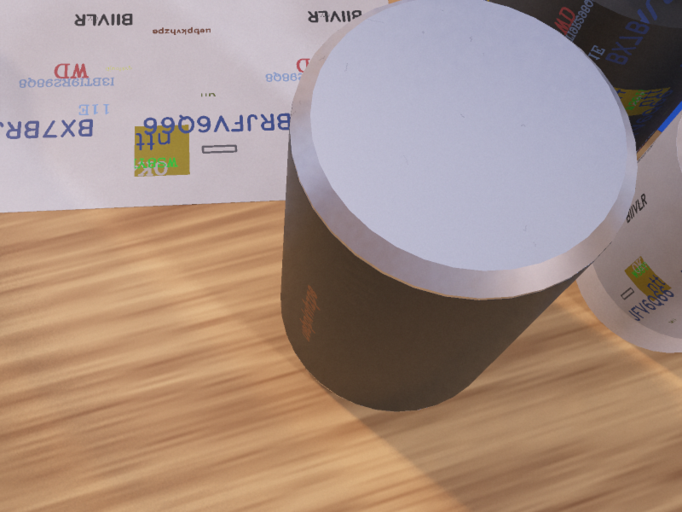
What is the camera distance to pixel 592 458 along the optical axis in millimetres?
241

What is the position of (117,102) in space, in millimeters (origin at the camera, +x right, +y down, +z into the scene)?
(-82, -56, 277)

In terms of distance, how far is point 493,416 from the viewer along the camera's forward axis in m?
0.243

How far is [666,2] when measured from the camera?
0.199m

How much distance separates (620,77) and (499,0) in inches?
1.80

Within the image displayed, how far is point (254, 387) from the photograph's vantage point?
0.788ft

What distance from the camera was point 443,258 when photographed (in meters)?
0.142

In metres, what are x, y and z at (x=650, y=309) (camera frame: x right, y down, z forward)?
(0.096, 0.017, 0.236)

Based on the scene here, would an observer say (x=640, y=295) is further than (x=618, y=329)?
No

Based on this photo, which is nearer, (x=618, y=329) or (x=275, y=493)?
(x=275, y=493)

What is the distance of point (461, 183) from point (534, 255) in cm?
2.0

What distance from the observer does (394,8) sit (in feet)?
0.543

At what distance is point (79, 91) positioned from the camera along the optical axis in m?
0.278

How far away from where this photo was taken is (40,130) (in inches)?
10.63

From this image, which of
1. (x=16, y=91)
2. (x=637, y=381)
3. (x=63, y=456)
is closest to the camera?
(x=63, y=456)

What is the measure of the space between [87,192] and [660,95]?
0.623 feet

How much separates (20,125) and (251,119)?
8.2 centimetres

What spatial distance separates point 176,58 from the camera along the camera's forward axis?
0.288 meters

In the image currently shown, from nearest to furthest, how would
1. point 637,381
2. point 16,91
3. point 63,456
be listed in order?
point 63,456
point 637,381
point 16,91

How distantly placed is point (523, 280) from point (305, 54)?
0.178m

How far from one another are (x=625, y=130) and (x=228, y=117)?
0.160 metres

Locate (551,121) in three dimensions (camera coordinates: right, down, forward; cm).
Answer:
(4.4, -2.8, 15.7)

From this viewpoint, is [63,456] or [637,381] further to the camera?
[637,381]
